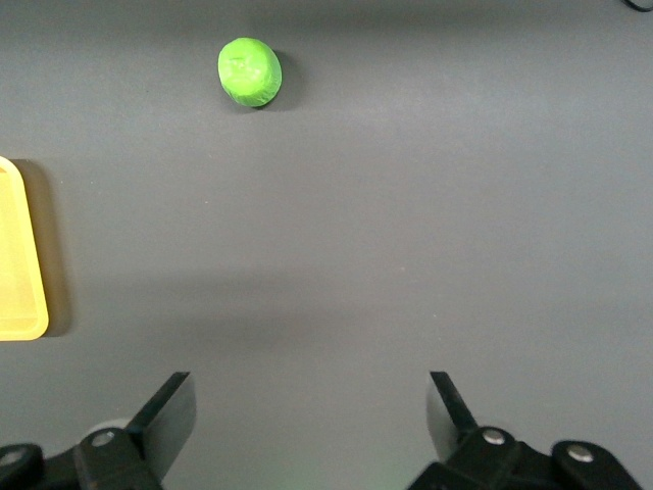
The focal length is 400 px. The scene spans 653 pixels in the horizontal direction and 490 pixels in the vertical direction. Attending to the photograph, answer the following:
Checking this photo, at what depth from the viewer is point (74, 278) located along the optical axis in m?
0.58

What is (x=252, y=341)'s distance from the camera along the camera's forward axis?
23.26 inches

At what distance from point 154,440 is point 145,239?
1.619 feet

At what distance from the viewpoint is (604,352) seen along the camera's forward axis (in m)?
0.58

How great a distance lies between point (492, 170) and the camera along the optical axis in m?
0.53

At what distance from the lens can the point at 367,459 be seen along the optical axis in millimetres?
630

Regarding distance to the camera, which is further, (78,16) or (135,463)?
(78,16)

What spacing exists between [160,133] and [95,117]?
9.0 cm

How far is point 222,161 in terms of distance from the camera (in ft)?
1.76

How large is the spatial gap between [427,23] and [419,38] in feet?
0.06

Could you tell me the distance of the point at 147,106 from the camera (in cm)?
52.3

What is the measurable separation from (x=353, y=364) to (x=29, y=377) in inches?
20.03

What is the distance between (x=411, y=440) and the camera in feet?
2.04

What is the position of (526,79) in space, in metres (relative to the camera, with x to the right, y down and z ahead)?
(0.254, -0.215, 0.503)

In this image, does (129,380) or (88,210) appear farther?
(129,380)

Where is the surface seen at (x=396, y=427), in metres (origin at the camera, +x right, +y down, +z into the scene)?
(0.105, 0.283, 0.616)

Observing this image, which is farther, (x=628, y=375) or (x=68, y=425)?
(x=68, y=425)
